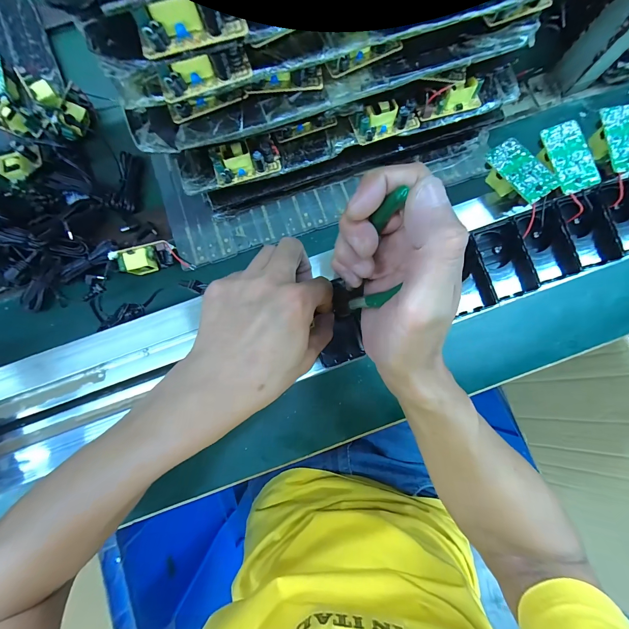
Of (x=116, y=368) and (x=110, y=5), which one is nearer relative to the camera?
(x=110, y=5)

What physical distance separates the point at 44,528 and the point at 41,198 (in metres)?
0.321

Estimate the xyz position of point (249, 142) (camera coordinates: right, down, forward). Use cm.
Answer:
(-6.3, -16.7, 28.0)

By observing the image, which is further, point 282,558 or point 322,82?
point 282,558

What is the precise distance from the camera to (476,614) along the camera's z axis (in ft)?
0.987

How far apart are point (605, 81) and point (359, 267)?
456mm

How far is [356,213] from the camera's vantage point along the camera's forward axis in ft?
0.541

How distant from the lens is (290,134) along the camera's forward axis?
0.291 m

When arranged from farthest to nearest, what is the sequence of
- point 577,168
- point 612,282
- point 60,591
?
point 612,282, point 577,168, point 60,591

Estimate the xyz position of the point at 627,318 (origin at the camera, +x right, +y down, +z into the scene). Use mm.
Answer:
(367, 5, 340)

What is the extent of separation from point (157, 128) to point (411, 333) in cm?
25.8

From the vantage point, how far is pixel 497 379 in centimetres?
33.8

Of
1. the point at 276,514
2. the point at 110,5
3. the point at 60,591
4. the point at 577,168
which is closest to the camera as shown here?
the point at 110,5

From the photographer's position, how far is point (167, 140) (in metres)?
0.236

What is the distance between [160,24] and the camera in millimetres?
166

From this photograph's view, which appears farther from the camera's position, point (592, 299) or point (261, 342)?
point (592, 299)

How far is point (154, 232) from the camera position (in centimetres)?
35.2

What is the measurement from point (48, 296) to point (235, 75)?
32.6 cm

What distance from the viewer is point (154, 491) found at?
0.321m

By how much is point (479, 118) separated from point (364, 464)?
0.464 m

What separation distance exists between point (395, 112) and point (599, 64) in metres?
0.274

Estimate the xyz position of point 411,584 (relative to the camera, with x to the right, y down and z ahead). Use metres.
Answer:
(0.104, 0.291, 0.312)

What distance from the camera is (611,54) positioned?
0.326 meters
